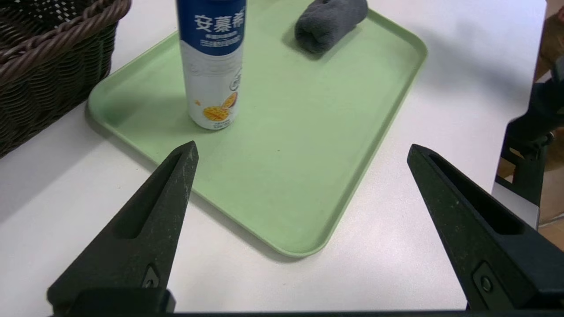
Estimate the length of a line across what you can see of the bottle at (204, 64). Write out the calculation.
Actual size ≈ 4.5 cm
Edges: (183, 64), (241, 64)
Apparent size = 241 - 183 = 58 px
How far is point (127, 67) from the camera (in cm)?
29.6
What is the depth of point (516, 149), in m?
0.523
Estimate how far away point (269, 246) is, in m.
0.250
